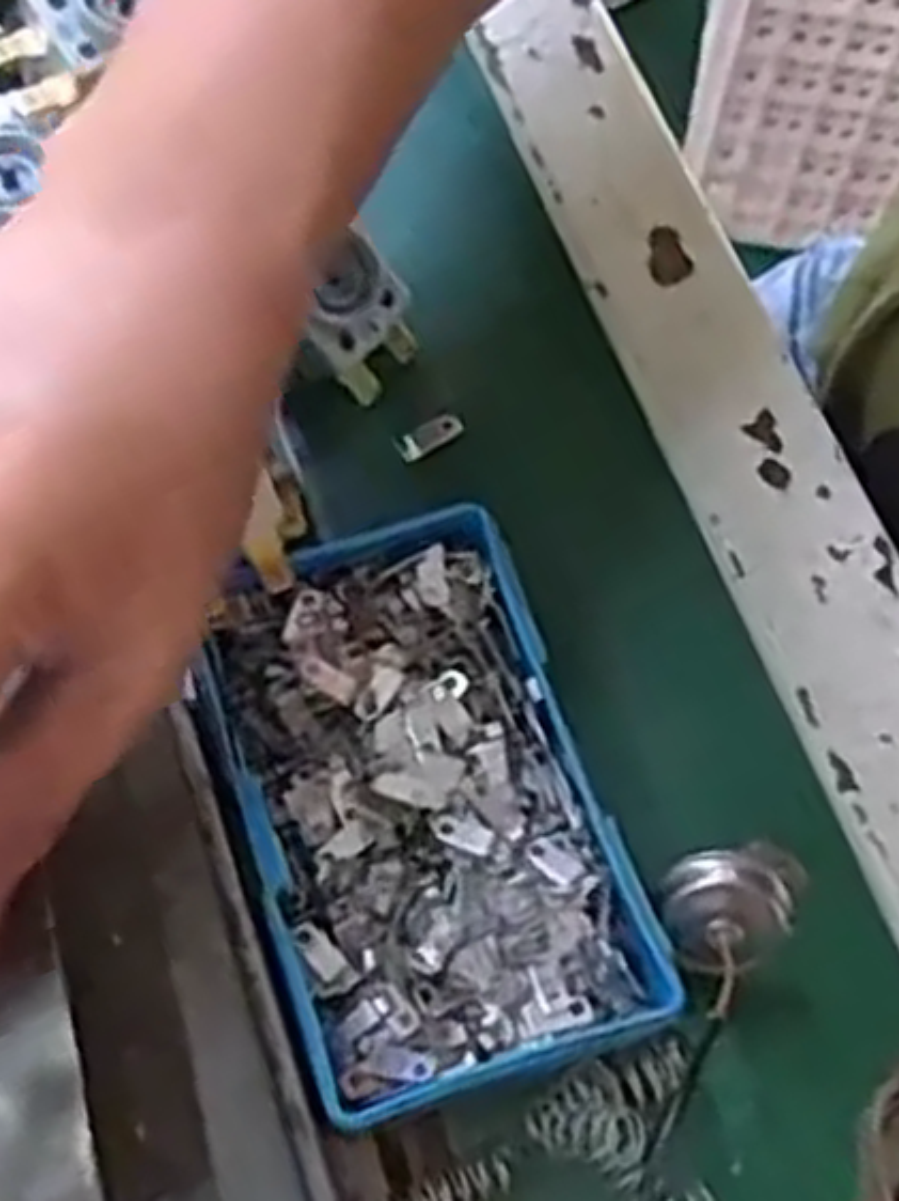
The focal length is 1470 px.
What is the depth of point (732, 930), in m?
0.28
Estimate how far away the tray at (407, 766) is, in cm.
30.2
